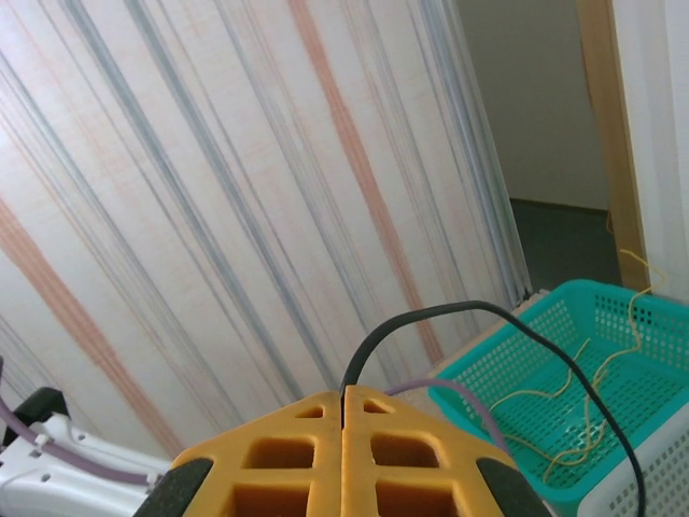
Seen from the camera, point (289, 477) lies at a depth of 6.0 centimeters.
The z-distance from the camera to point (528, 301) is 94.6 centimeters.
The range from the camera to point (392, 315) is 86.4 centimeters.
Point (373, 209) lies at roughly 79.5 centimeters from the camera.
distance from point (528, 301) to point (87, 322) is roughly 86.0 centimeters
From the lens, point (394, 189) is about 80.4 centimeters away.
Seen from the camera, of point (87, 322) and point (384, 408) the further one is point (87, 322).
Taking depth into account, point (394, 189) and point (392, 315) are 25.4 centimeters apart.
